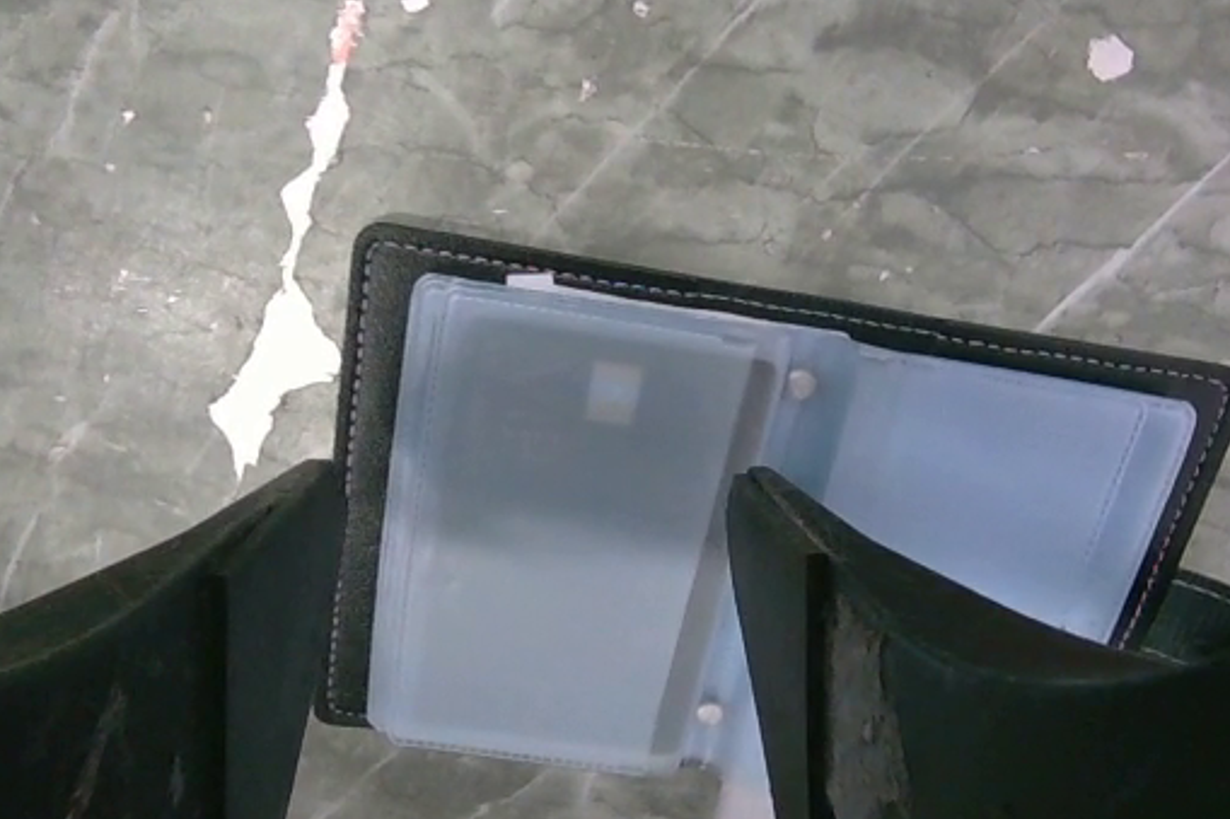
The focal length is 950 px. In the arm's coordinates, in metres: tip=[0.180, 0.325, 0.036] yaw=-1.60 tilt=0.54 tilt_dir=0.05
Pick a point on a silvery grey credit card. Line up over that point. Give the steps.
Silvery grey credit card: at (566, 523)
Spot straight below the gripper: (559, 429)
Error right in the image ≈ 0.002 m
Error up in the image ≈ -0.018 m
Image right, in the arm's axes = (cos(yaw), sin(yaw)) = (cos(-1.60), sin(-1.60)) = (-0.029, -1.000)
Image up, in the arm's axes = (-sin(yaw), cos(yaw)) = (1.000, -0.029)
Move = error right × image right + error up × image up = 0.002 × (-0.029, -1.000) + (-0.018) × (1.000, -0.029) = (-0.018, -0.001) m
New position = tip + move = (0.180, 0.325) + (-0.018, -0.001) = (0.162, 0.324) m
Length of the move = √((-0.018)² + (-0.001)²) = 0.018 m
Lined up already (within 0.02 m)? 0.018 < 0.02, so yes
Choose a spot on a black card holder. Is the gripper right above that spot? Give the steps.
Black card holder: at (373, 281)
Spot straight below the gripper: (559, 429)
Error right in the image ≈ -0.033 m
Error up in the image ≈ 0.025 m
Image right, in the arm's axes = (cos(yaw), sin(yaw)) = (cos(-1.60), sin(-1.60)) = (-0.029, -1.000)
Image up, in the arm's axes = (-sin(yaw), cos(yaw)) = (1.000, -0.029)
Move = error right × image right + error up × image up = -0.033 × (-0.029, -1.000) + 0.025 × (1.000, -0.029) = (0.026, 0.032) m
New position = tip + move = (0.180, 0.325) + (0.026, 0.032) = (0.206, 0.357) m
Length of the move = √(0.026² + 0.032²) = 0.041 m
Lined up (within 0.02 m)? 0.041 ≥ 0.02, so no
